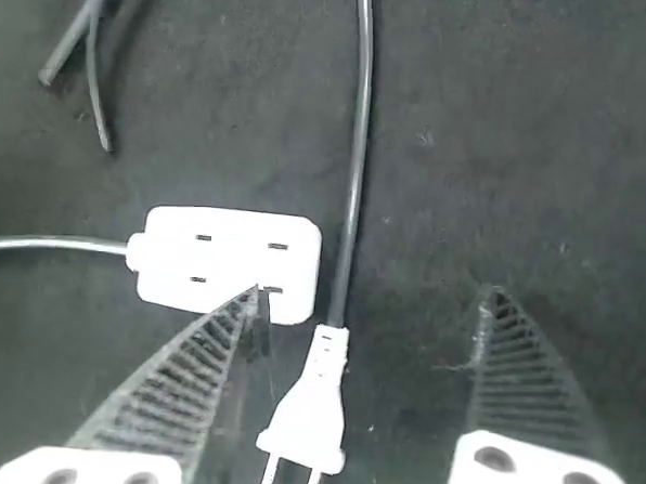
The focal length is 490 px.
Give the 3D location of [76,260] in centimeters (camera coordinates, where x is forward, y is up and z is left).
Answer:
(15.2, -0.6, 7.7)

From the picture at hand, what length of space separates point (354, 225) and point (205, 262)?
0.144 feet

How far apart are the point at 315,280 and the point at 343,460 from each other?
0.051 meters

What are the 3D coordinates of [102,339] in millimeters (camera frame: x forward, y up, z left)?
(149, -30, 67)

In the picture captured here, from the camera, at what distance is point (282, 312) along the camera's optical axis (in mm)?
131

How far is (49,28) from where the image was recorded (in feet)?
0.523

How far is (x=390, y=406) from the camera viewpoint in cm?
14.0

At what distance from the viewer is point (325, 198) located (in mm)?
147

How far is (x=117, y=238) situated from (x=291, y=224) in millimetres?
58

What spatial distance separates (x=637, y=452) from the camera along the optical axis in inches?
5.26

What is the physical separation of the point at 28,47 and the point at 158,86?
0.156ft

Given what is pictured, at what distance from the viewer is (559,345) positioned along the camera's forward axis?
0.138 meters

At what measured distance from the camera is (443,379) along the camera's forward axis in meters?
0.140

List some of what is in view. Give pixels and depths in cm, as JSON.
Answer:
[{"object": "white plug", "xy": [310, 410], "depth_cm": 13.2}, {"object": "outlet socket", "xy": [229, 256], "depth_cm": 13.4}]

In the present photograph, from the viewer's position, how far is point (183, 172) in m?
0.152
